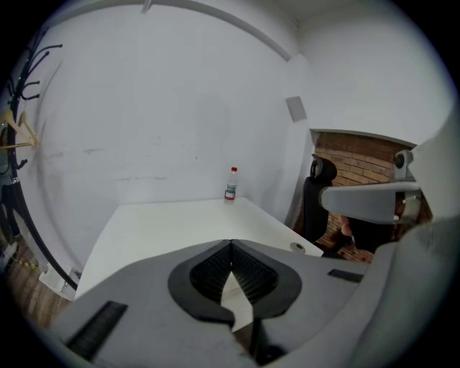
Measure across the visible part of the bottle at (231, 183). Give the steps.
Physical size ≈ 20.8 cm
Edge pixels: (229, 201), (233, 167)
Apparent size = sqrt((233 - 229)^2 + (201 - 167)^2) = 34 px
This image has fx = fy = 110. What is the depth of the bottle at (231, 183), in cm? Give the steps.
Distance = focal length * physical size / apparent size = 110 * 20.8 / 34 = 67.3 cm
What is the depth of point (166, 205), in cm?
54.6
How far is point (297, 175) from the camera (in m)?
0.913
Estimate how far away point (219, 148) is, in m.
0.645
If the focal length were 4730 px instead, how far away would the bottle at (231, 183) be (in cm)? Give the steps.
Distance = focal length * physical size / apparent size = 4730 * 20.8 / 34 = 2893.6 cm
